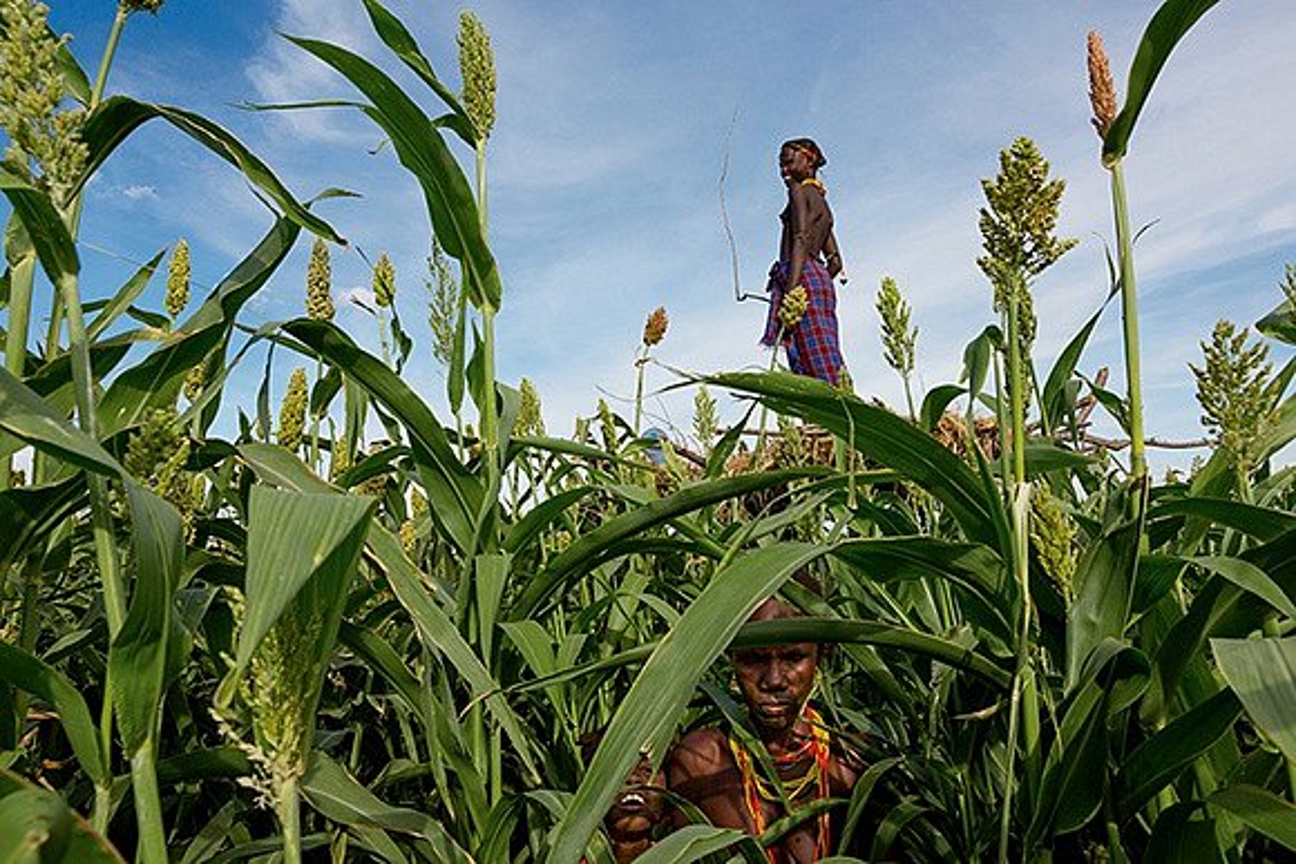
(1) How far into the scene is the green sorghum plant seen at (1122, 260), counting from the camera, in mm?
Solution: About 2342 mm
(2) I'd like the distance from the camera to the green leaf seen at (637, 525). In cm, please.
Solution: About 248.2 cm
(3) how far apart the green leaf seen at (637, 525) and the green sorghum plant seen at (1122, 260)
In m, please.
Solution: About 0.941 m
